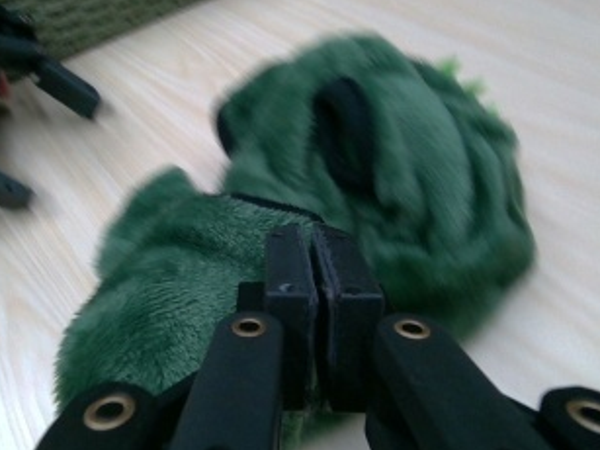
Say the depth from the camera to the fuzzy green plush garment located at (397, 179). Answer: 0.169 meters.
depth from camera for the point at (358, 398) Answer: 0.079 meters.
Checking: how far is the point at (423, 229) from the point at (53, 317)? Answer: 0.171 meters.
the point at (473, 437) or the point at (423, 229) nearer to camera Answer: The point at (473, 437).
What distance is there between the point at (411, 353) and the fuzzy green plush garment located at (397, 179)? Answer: 0.112 meters.
